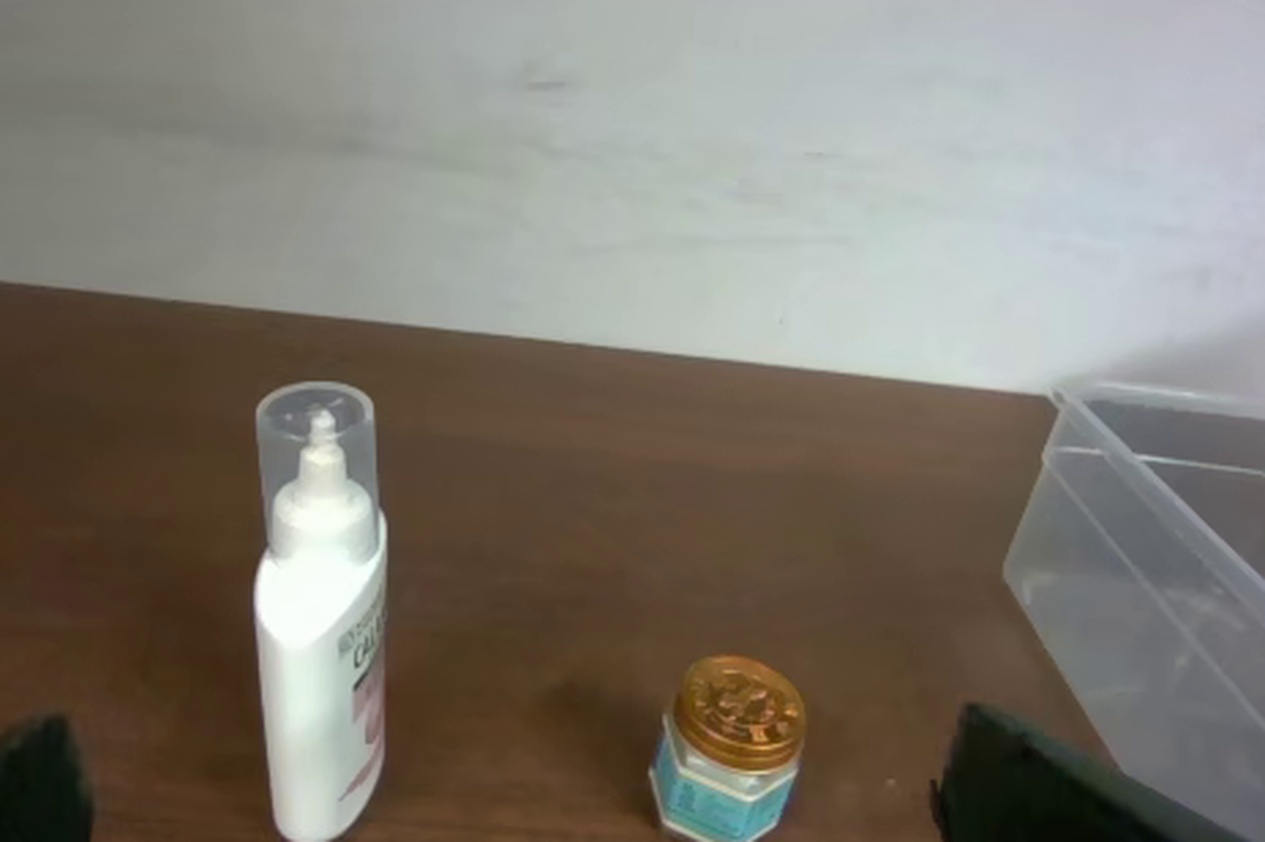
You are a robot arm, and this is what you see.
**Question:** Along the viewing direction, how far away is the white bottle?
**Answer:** 9 inches

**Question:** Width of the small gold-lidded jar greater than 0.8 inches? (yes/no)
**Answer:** Yes

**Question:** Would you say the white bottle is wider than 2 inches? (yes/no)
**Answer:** No

